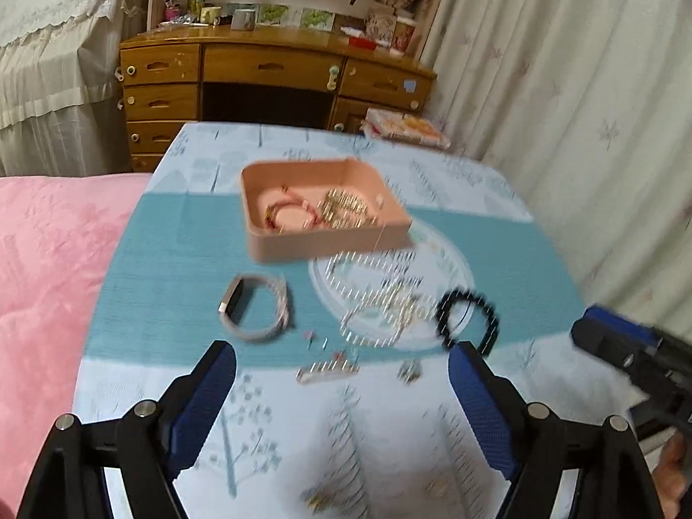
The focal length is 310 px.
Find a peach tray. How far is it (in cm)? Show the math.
Location: (265, 180)
Opposite edges: (245, 214), (395, 198)
Size in pixels = √((395 - 245)² + (214 - 198)²) = 151 px
True size ≈ 18.0 cm
Distance from the camera = focal length × true size / size in pixels = 310 × 18.0 / 151 = 37.0 cm
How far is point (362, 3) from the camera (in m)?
1.100
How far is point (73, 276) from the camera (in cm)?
36.9
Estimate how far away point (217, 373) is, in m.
0.097
